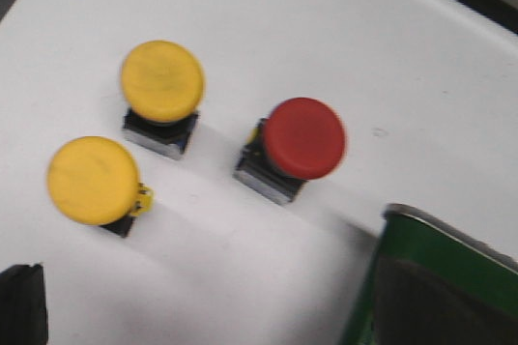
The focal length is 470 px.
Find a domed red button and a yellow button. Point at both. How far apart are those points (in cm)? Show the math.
Domed red button: at (303, 137), depth ≈ 21.5 cm
Yellow button: at (162, 79), depth ≈ 21.3 cm
Gap in the image plane ≈ 6.9 cm
Depth gap = 21.5 - 21.3 = 0.2 cm
Distance = √(gap in the image plane² + depth gap²) = √(6.9² + 0.2²) = 6.9 cm
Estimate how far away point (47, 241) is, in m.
0.26
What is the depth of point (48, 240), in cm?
26.3
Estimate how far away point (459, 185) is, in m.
0.30
